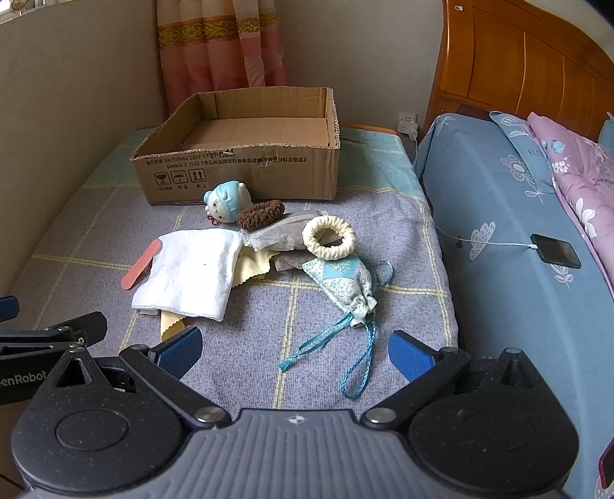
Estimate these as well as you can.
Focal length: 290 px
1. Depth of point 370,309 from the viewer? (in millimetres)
about 233 mm
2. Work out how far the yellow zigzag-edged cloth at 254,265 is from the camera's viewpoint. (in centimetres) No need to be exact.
about 27 cm
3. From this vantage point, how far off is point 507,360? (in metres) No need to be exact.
about 0.07 m
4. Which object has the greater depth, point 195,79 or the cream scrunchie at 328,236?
point 195,79
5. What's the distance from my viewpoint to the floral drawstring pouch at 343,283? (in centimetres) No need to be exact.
about 24 cm
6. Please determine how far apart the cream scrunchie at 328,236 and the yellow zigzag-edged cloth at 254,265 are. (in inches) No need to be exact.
about 3 in
